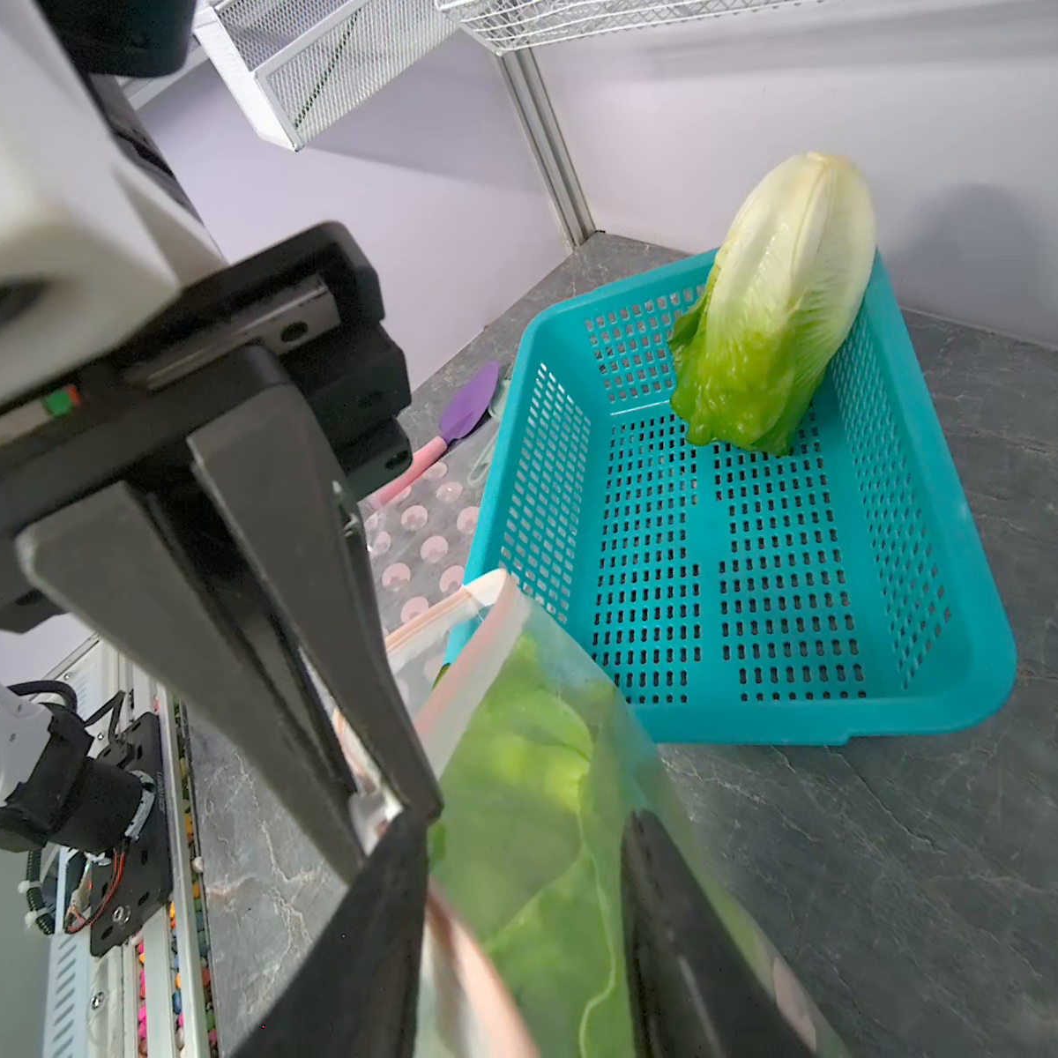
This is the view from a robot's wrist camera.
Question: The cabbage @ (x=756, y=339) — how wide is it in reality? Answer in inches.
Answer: 3.7 inches.

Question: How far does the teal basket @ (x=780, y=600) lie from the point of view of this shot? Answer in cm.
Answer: 39.0 centimetres.

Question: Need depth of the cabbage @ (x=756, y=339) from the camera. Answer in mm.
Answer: 386 millimetres.

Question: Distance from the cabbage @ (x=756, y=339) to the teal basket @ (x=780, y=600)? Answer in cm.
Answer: 16.0 centimetres.

